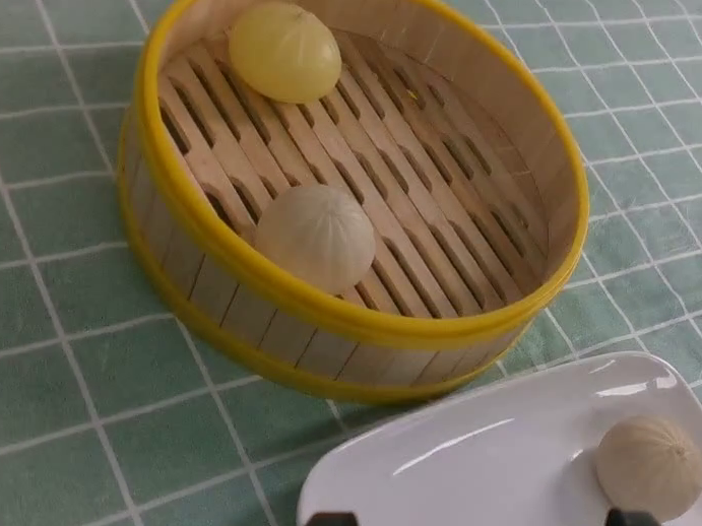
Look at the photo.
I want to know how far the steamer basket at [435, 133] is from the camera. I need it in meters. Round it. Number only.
0.49
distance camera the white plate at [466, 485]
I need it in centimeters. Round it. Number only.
40
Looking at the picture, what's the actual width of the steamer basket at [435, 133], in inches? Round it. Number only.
8
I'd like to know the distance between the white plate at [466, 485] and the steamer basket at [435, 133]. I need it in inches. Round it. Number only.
8
